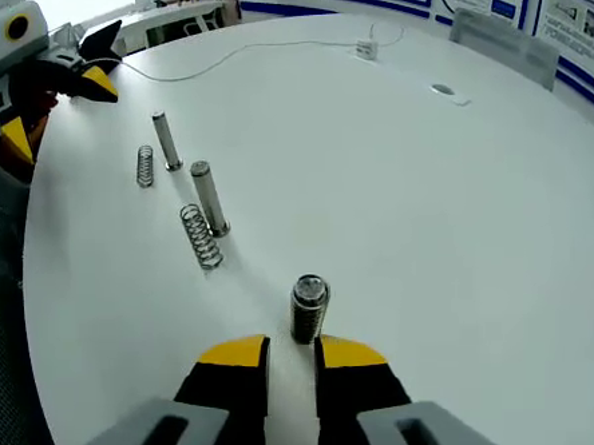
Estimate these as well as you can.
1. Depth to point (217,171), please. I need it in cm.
23.9cm.
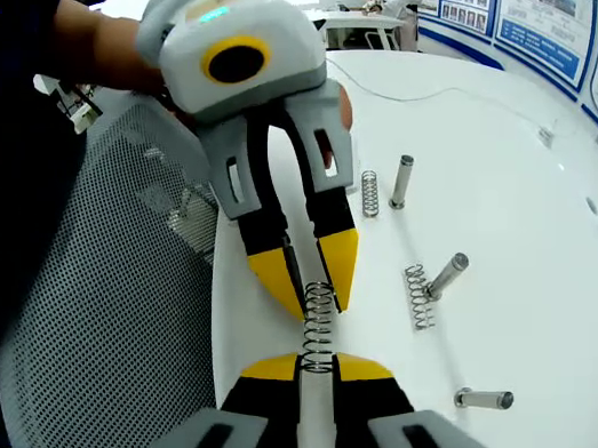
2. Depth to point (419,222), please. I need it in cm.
20.9cm.
